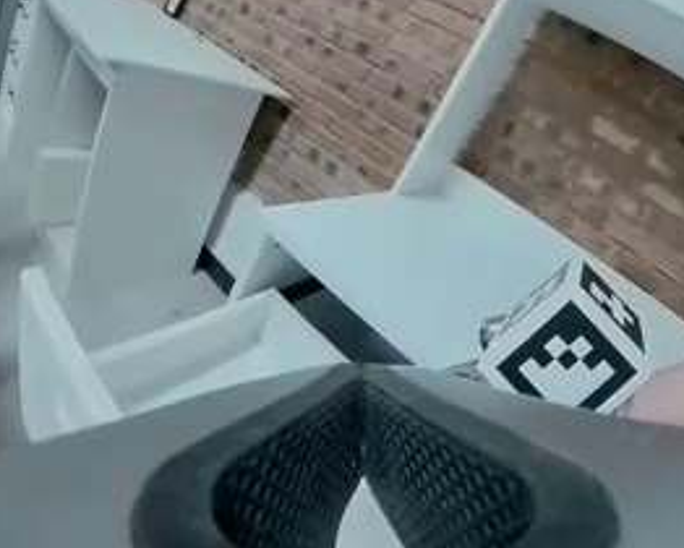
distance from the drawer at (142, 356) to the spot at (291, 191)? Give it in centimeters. ~94.4 cm
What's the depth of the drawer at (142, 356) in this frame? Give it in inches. The camera is 15.5 in from the drawer at (142, 356).
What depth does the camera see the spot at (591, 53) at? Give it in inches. It's about 27.9 in away.
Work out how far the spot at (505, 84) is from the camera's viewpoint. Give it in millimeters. 835 mm from the camera.
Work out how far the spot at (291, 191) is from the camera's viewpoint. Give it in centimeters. Estimated at 126.8 cm.
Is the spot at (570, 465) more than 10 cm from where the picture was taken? no
